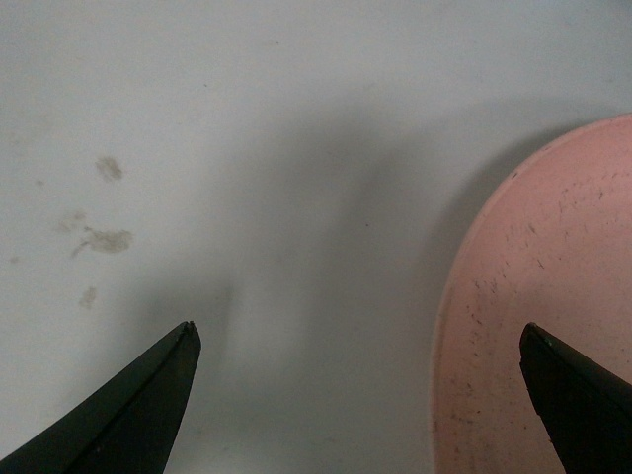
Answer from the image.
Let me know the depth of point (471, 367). Approximately 12.7 cm
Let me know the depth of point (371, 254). Approximately 15.2 cm
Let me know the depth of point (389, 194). Approximately 16.1 cm
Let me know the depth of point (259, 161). Approximately 16.2 cm
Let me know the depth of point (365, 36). Approximately 19.1 cm
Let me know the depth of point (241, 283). Approximately 14.4 cm
